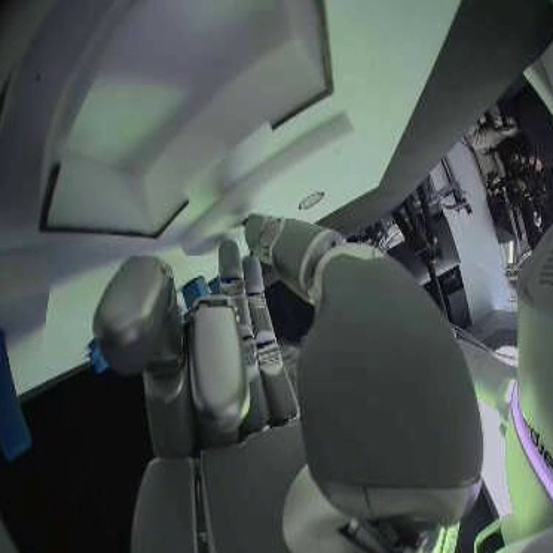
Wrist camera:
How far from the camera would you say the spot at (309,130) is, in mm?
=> Maybe 82 mm.
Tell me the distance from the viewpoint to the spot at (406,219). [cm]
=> Close to 53.6 cm.
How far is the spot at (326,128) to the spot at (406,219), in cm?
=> It's about 59.5 cm.
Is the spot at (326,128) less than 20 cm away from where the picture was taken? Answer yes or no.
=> Yes.
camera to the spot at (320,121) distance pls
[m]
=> The camera is 0.078 m from the spot at (320,121).
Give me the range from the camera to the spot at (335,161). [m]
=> Maybe 0.116 m.
